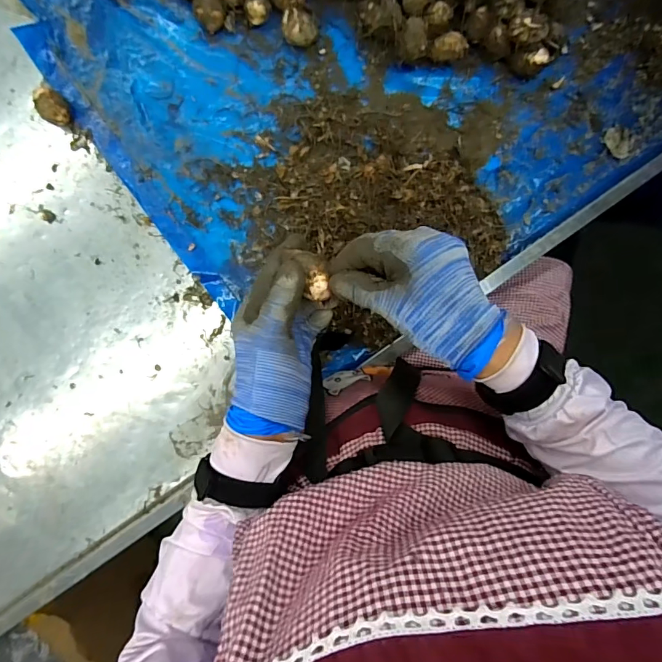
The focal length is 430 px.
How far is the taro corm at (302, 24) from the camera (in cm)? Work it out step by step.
Edge pixels: (300, 5), (300, 48)
Actual span ≈ 5.1 cm
Apparent span = 48 - 5 = 43 px
Depth = focal length * actual span / apparent span = 430 * 5.1 / 43 = 51.0 cm
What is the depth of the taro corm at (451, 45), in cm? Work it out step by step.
Edge pixels: (430, 47), (468, 47)
Actual span ≈ 4.6 cm
Apparent span = 468 - 430 = 38 px
Depth = focal length * actual span / apparent span = 430 * 4.6 / 38 = 52.1 cm
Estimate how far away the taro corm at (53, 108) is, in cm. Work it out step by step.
Edge pixels: (33, 91), (73, 124)
Actual span ≈ 6.0 cm
Apparent span = sqrt((73 - 33)^2 + (124 - 91)^2) = 52 px
Depth = focal length * actual span / apparent span = 430 * 6.0 / 52 = 49.6 cm
